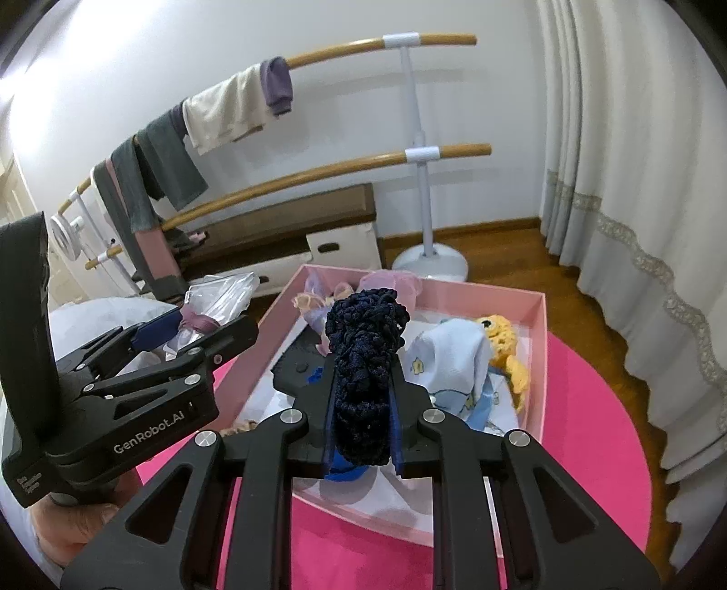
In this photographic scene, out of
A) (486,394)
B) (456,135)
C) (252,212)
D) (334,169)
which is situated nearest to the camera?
(486,394)

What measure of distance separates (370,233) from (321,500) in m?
1.06

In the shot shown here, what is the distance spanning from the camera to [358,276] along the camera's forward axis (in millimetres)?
317

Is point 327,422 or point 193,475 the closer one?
point 193,475

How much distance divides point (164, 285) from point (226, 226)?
0.47 metres

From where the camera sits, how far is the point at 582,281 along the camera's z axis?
1.02 meters

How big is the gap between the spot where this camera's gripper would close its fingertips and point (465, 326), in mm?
91

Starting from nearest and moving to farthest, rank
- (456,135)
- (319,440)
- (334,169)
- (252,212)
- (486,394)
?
(319,440) → (486,394) → (334,169) → (456,135) → (252,212)

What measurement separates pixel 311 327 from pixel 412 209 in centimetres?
134.0

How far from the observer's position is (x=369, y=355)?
10.4 centimetres

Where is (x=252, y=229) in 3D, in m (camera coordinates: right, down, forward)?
(-0.521, -0.308, 1.256)

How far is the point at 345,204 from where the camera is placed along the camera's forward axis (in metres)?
1.22

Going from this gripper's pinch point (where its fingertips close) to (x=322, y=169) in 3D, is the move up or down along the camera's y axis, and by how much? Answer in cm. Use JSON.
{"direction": "up", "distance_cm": 50.7}

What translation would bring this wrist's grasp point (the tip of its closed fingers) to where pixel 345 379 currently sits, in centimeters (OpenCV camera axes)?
(-0.7, -0.4, -2.8)

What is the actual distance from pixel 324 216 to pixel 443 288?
983mm

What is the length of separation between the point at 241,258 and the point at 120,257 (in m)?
0.98

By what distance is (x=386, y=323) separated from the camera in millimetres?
118

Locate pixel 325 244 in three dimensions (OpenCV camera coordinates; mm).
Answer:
(-153, -210, 1187)

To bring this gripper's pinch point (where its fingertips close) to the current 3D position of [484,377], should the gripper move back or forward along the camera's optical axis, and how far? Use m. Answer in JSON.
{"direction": "forward", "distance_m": 0.051}

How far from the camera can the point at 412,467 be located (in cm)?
6.2

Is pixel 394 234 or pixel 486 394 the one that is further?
pixel 394 234

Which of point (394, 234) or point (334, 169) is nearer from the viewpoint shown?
point (334, 169)

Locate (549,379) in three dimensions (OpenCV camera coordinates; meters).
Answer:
(0.181, 0.083, 0.216)

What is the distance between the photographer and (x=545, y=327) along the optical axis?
213mm

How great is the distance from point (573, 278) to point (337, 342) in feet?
5.00

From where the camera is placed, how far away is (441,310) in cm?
30.0

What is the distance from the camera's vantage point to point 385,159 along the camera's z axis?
95.3cm
